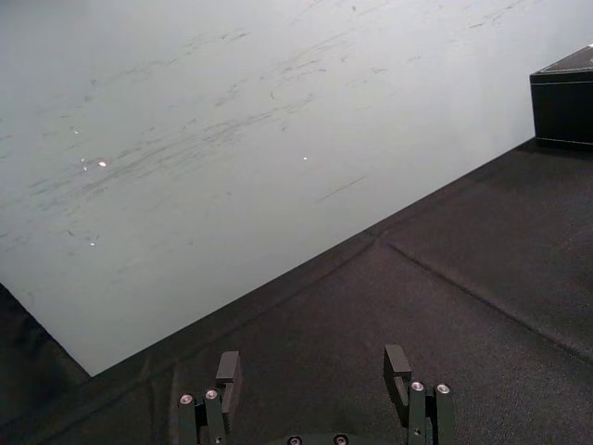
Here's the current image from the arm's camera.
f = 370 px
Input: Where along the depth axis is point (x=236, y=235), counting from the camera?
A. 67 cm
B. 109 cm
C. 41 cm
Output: A. 67 cm
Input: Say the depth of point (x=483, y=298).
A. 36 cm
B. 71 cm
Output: A. 36 cm
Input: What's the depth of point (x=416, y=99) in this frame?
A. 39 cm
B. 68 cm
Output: B. 68 cm
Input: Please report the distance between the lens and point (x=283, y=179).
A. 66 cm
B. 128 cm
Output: A. 66 cm
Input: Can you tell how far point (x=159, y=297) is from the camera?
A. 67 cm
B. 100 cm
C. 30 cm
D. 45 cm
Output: A. 67 cm
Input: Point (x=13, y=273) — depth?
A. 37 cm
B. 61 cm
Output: B. 61 cm
